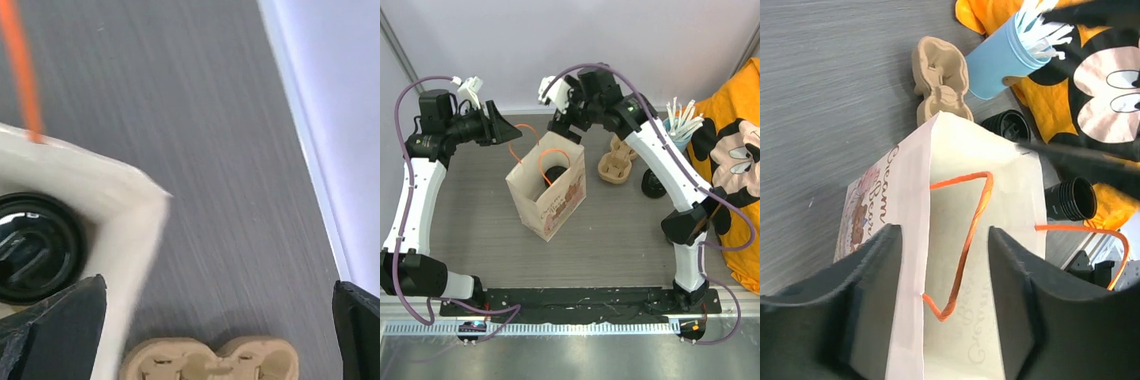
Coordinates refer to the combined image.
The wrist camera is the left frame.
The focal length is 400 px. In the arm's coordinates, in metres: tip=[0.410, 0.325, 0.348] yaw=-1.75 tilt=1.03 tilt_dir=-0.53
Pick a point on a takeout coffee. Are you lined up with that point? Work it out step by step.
Takeout coffee: at (24, 249)
Where the gripper would land, going straight down: (76, 271)
Error right in the picture ≈ -0.056 m
Error up in the picture ≈ 0.019 m
Picture right, in the arm's axes = (cos(yaw), sin(yaw)) = (cos(-1.75), sin(-1.75)) = (-0.178, -0.984)
Picture up, in the arm's axes = (-sin(yaw), cos(yaw)) = (0.984, -0.178)
Move = error right × picture right + error up × picture up = -0.056 × (-0.178, -0.984) + 0.019 × (0.984, -0.178) = (0.029, 0.052) m
New position = tip + move = (0.410, 0.325) + (0.029, 0.052) = (0.439, 0.377) m
Length of the move = √(0.029² + 0.052²) = 0.060 m
Lined up (within 0.02 m)? 0.060 ≥ 0.02, so no
